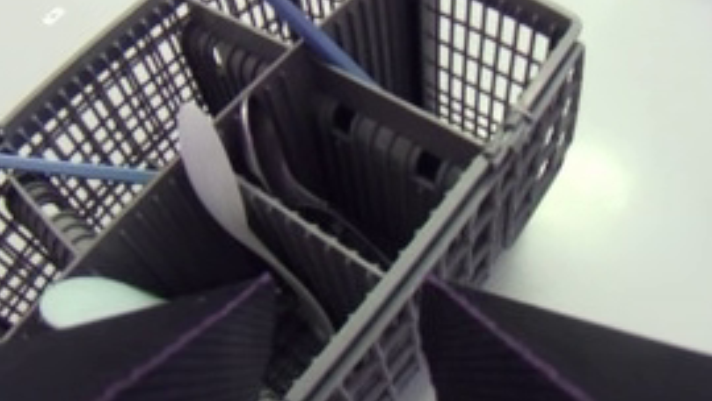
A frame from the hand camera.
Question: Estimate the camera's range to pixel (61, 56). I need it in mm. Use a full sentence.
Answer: Seen from the camera, pixel (61, 56) lies at a depth of 385 millimeters.

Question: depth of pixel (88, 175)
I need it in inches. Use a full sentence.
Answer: The camera is separated from pixel (88, 175) by 7.9 inches.

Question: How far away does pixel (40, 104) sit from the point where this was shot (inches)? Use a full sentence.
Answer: The range from the camera to pixel (40, 104) is 7.8 inches.

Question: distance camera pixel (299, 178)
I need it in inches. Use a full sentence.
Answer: The z-distance from the camera to pixel (299, 178) is 9.0 inches.

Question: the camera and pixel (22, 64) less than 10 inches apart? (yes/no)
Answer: no

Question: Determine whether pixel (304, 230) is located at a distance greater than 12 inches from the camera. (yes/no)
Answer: no

